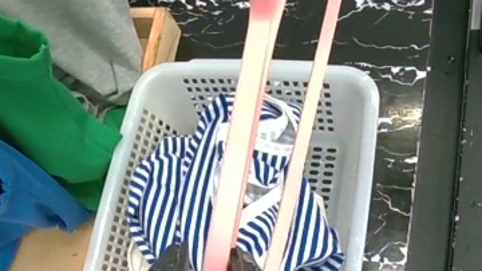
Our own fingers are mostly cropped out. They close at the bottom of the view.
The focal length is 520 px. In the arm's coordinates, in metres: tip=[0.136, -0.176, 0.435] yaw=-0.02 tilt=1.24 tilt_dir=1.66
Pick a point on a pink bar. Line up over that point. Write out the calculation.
Pink bar: pixel (248, 121)
Going straight down, the gripper lands at: (213, 261)
Error right in the picture ≈ 0.014 m
Error up in the picture ≈ 0.033 m
Picture right, in the arm's axes = (cos(yaw), sin(yaw)) = (cos(-0.02), sin(-0.02)) = (1.000, -0.020)
Picture up, in the arm's axes = (-sin(yaw), cos(yaw)) = (0.020, 1.000)
Move = error right · picture right + error up · picture up = 0.014 · (1.000, -0.020) + 0.033 · (0.020, 1.000) = (0.015, 0.033) m
Goal = tip + move = (0.136, -0.176) + (0.015, 0.033) = (0.151, -0.143) m
Distance to move = √(0.015² + 0.033²) = 0.036 m
Lined up already (within 0.02 m)? 0.036 ≥ 0.02, so no
